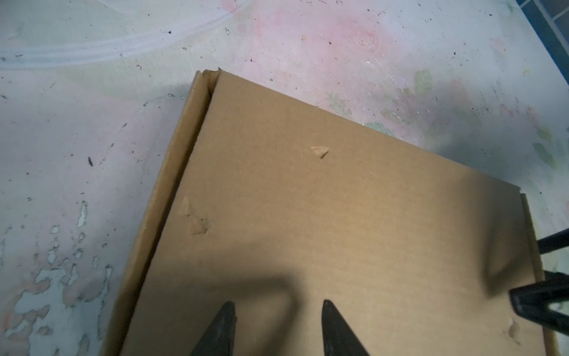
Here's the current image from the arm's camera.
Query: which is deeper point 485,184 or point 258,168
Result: Point 485,184
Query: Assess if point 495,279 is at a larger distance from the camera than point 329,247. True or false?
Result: True
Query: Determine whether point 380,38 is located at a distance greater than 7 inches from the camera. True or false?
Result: True
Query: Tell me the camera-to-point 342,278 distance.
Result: Approx. 4.7 inches
